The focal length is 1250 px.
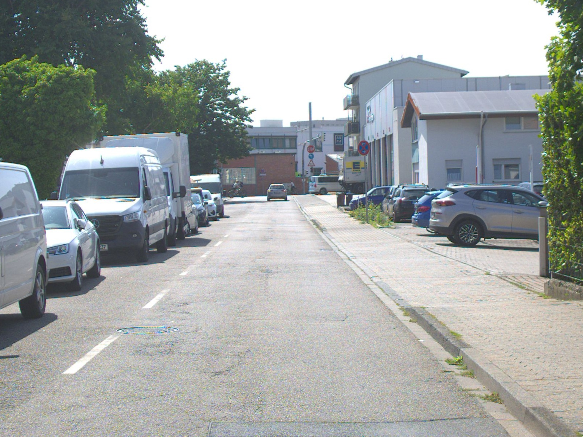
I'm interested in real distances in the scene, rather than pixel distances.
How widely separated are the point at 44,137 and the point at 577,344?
28702mm

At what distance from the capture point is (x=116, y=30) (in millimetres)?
50361

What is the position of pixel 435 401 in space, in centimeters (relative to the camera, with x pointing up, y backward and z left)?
(-133, -917, -105)

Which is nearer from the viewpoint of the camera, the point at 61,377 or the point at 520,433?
the point at 520,433

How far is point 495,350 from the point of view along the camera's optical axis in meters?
11.2

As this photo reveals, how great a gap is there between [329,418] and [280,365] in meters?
2.51

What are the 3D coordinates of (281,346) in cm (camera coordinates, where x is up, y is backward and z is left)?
(-127, -1248, 10)

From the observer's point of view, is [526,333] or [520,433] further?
[526,333]

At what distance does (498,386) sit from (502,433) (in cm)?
158

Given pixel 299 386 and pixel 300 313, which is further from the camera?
pixel 300 313

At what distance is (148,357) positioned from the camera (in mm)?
11497

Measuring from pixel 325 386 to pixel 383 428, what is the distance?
5.60 ft

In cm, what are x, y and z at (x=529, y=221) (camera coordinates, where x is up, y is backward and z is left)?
(-9, -3287, -626)

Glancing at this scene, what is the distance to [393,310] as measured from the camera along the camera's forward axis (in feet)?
52.8

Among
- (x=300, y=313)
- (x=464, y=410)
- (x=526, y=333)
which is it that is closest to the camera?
(x=464, y=410)

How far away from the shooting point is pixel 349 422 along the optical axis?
27.6 feet

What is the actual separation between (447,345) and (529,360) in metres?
2.17

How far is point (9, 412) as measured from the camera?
8.79 metres

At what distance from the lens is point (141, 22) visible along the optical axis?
51.3 metres

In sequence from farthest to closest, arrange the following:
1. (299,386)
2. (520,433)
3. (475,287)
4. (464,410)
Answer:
(475,287) > (299,386) > (464,410) > (520,433)

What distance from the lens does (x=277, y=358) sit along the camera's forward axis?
1152 cm

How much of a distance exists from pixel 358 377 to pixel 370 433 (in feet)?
7.79

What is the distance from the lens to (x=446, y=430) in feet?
26.5
